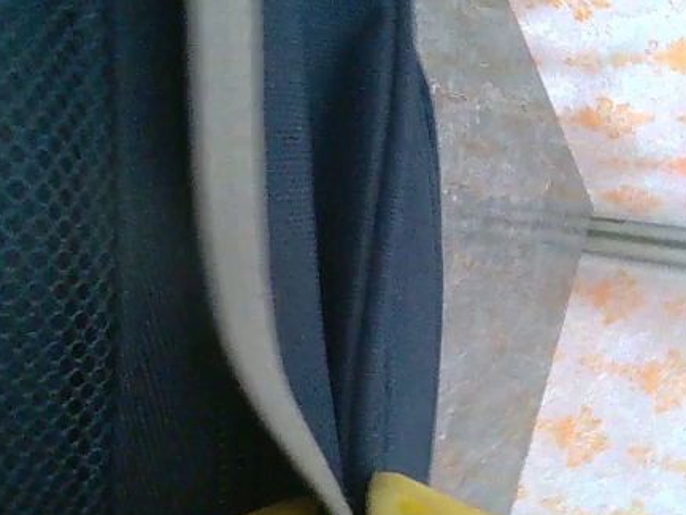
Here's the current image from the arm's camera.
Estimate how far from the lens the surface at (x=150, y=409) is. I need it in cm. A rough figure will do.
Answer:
8 centimeters
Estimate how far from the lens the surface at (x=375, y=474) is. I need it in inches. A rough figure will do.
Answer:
4 inches
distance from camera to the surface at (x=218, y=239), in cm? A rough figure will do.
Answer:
6 centimeters
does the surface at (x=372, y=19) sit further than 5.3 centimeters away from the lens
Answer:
yes
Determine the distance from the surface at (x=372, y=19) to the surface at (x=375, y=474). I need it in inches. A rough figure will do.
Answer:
3 inches
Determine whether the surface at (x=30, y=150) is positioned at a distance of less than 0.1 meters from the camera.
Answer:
yes
